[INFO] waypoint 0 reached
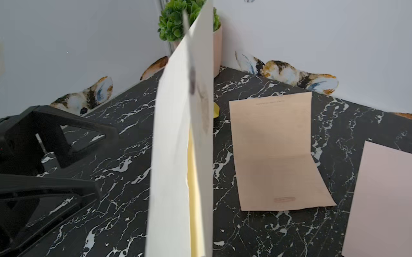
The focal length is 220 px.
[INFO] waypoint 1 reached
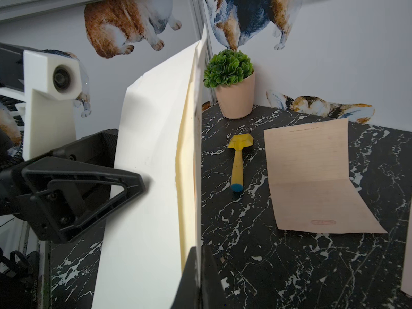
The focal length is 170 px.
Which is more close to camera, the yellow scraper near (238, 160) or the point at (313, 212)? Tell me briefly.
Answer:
The point at (313, 212) is nearer the lens.
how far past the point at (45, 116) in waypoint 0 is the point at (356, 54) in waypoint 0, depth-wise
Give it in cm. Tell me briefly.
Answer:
The point at (356, 54) in waypoint 0 is 24.2 cm farther back.
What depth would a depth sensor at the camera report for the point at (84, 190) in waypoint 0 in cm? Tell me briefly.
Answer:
Its depth is about 14.6 cm.
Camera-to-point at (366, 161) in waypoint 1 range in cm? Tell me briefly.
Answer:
34.4 cm from the camera.
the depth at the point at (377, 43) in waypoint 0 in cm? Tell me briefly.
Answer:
About 42.3 cm from the camera.
